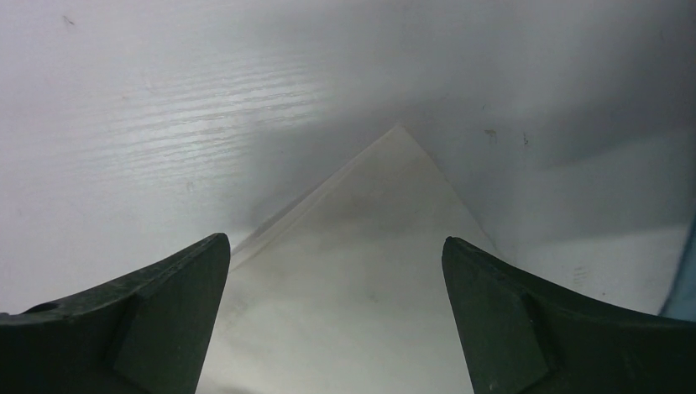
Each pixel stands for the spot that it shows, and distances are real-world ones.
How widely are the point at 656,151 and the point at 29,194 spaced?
274 mm

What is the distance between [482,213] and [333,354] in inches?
3.95

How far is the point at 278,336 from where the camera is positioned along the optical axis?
0.583ft

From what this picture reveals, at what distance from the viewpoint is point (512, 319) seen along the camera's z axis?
0.09 metres

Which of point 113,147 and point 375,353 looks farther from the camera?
point 375,353

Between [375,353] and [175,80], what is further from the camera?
[375,353]

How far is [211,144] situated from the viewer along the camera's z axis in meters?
0.15

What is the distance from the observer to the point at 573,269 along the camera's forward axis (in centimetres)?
17.6

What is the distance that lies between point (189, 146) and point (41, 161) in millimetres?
62

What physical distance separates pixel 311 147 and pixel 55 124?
4.11 inches

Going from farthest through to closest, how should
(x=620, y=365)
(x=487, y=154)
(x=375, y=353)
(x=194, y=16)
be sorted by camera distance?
(x=375, y=353) > (x=487, y=154) > (x=194, y=16) > (x=620, y=365)

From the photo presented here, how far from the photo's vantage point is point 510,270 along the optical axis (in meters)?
0.10

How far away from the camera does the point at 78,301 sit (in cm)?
7.8

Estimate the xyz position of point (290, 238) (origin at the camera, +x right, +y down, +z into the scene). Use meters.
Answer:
(-0.026, 0.018, 0.164)

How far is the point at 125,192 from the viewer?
0.505 ft

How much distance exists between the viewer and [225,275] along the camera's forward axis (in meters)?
0.14

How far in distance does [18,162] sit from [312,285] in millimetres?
135

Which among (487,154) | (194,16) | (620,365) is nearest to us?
(620,365)

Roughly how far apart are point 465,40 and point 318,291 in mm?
126

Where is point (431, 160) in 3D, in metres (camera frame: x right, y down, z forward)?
(0.036, -0.016, 0.158)

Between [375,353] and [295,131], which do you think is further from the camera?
[375,353]

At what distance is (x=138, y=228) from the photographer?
0.16m

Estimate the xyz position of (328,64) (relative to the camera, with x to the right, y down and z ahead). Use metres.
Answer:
(-0.008, -0.053, 0.145)
